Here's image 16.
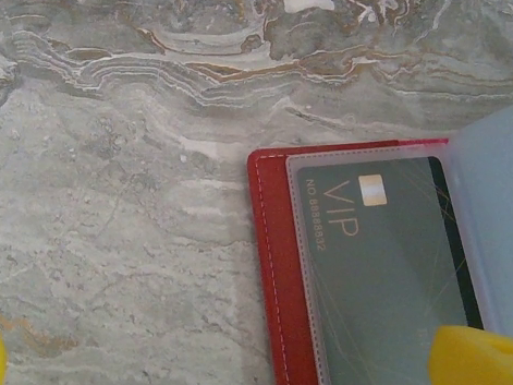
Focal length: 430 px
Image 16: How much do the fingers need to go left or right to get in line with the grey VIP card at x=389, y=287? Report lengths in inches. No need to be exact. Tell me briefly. My estimate is 2 in right.
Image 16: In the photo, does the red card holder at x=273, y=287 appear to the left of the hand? No
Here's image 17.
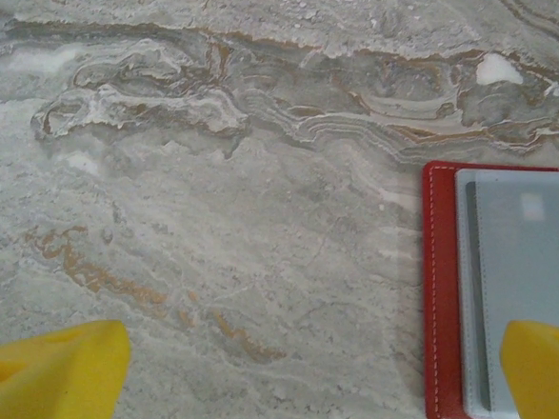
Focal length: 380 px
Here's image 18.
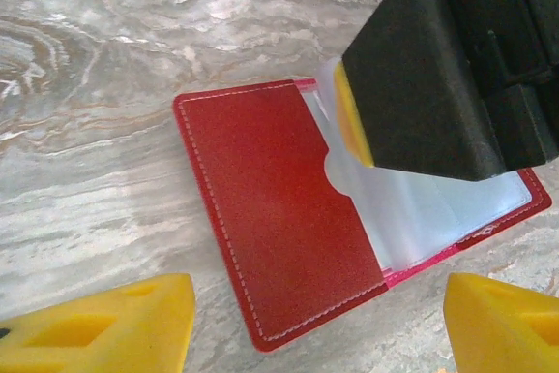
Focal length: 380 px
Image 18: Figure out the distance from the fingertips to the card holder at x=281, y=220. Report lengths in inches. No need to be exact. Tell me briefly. I'd put it at 3 in.
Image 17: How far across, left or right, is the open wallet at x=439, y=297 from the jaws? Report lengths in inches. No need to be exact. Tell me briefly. 2 in right.
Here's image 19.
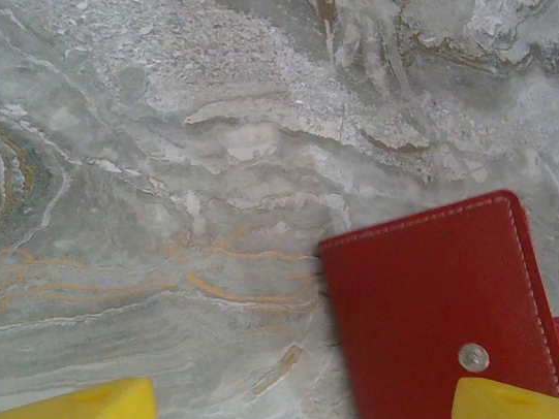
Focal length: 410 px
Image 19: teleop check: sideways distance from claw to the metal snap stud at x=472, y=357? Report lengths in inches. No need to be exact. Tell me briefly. Should be 2 in right.
